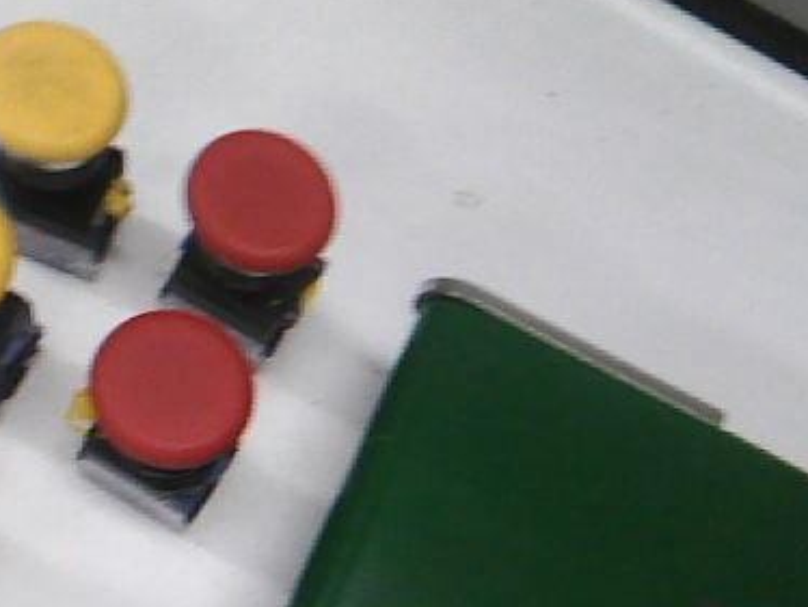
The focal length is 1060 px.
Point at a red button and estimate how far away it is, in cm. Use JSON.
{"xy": [262, 204], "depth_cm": 25.5}
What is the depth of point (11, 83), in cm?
25.2
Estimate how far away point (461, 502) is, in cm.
25.1
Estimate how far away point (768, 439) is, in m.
0.347
